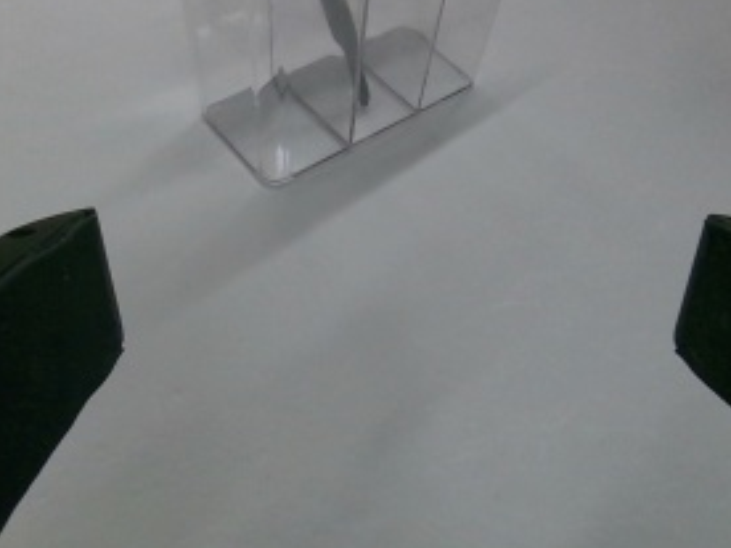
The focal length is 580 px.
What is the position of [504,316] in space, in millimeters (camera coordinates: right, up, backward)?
(53, -16, -221)

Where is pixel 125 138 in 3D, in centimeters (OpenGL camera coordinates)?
(-10.5, 5.9, -25.2)

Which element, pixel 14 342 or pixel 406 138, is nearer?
pixel 14 342

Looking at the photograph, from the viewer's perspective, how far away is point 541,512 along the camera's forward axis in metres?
0.181

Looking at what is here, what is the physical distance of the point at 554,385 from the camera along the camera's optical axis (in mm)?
206

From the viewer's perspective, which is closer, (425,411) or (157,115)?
(425,411)

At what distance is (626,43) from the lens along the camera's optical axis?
1.084 feet

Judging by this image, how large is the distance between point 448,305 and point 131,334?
0.116m

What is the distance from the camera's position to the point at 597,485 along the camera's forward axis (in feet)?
0.614

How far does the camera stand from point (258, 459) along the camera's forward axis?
0.182m

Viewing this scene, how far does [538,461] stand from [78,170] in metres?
0.212

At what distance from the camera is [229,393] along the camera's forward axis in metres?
0.193

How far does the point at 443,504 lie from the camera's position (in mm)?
179

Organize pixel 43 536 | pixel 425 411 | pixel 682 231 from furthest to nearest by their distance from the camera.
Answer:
pixel 682 231
pixel 425 411
pixel 43 536

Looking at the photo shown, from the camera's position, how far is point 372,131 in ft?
0.859

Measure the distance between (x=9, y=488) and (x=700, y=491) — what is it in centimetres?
20.3

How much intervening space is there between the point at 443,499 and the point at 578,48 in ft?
0.856

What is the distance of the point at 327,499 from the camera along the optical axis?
0.580ft

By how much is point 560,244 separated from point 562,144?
0.062 meters

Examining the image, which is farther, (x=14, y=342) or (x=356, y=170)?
(x=356, y=170)

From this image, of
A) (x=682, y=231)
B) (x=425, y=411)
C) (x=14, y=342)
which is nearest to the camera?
(x=14, y=342)

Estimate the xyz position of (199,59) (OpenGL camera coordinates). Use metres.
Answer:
(-0.066, 0.085, -0.230)

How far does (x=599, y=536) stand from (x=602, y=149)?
0.179 m
